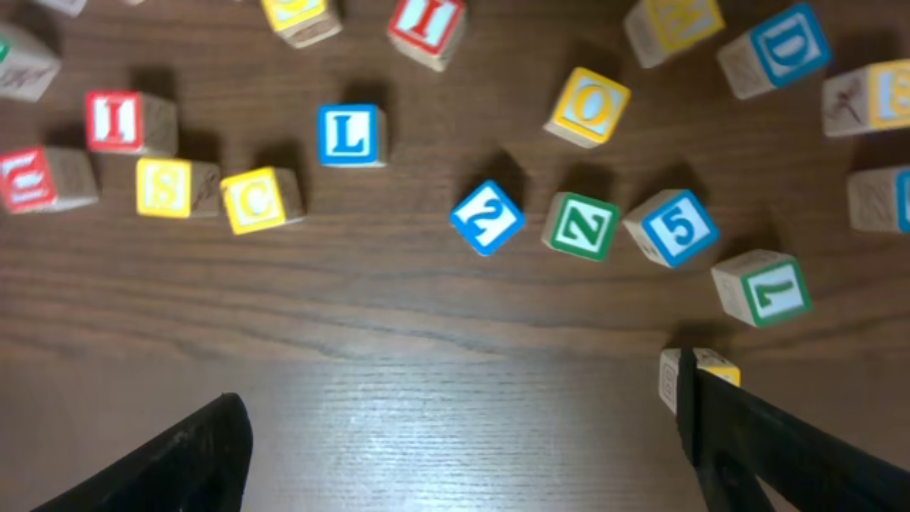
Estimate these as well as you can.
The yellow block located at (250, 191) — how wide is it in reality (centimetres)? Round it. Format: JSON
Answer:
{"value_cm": 3}
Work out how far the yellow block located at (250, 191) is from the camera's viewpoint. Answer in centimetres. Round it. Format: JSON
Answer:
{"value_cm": 24}
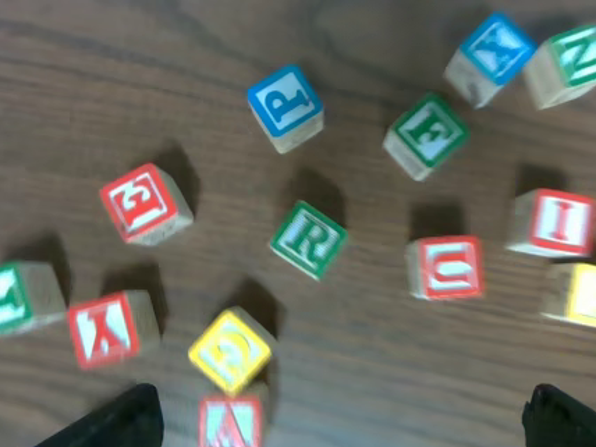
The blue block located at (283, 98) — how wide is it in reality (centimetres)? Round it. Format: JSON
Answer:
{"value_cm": 3}
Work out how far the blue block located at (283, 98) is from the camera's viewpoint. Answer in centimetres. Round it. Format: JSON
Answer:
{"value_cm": 23}
